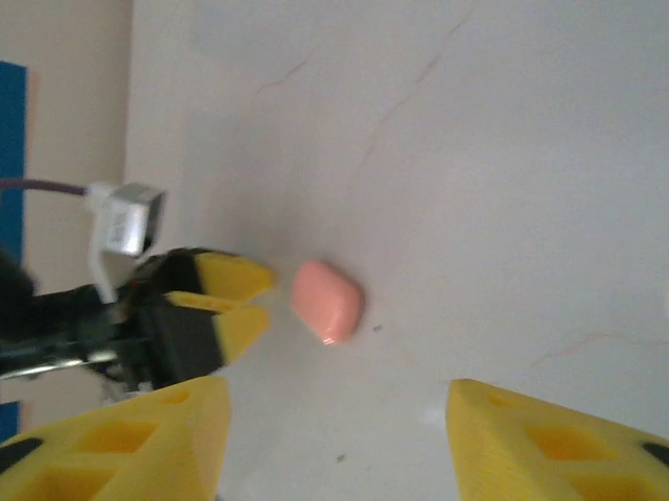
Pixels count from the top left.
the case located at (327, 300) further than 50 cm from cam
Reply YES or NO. NO
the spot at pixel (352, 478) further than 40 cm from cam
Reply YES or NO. NO
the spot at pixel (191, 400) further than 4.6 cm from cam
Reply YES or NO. YES
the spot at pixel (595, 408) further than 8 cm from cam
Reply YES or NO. YES
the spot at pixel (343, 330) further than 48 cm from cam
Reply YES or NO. NO
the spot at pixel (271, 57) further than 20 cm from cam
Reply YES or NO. YES
